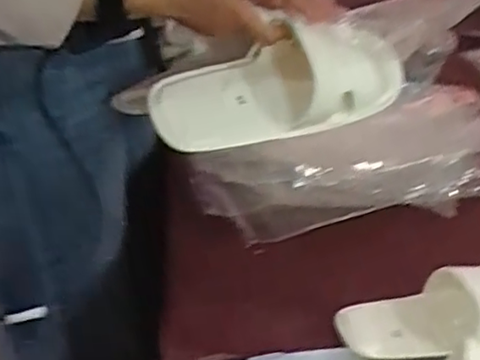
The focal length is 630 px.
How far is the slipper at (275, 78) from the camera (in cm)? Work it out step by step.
Opposite edges: (148, 111), (398, 57)
True size across the line of sight ~ 26.3 cm
Apparent size = sqrt((398 - 148)**2 + (111 - 57)**2) = 256 px
Distance from the camera = focal length * true size / apparent size = 630 * 26.3 / 256 = 64.7 cm
